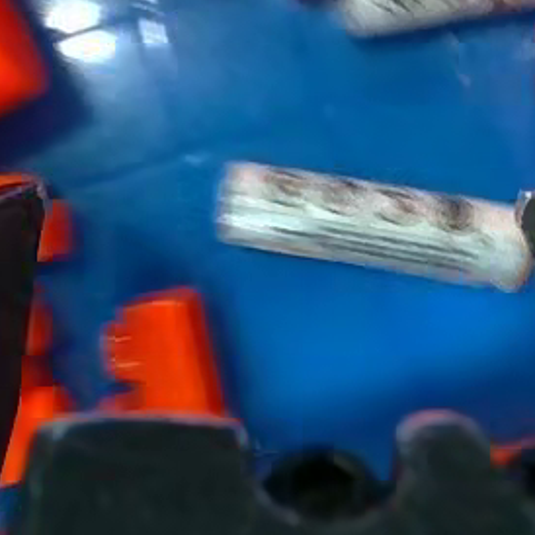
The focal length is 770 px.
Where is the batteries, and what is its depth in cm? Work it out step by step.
Pixel: (375, 223)
Endpoints: (368, 265), (381, 184)
Size in pixels = √((381 - 368)² + (265 - 184)²) = 82 px
True size ≈ 1.3 cm
Depth = focal length · true size / size in pixels = 770 · 1.3 / 82 = 12.2 cm
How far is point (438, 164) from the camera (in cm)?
12.7
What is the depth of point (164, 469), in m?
0.052
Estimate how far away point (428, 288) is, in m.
0.126
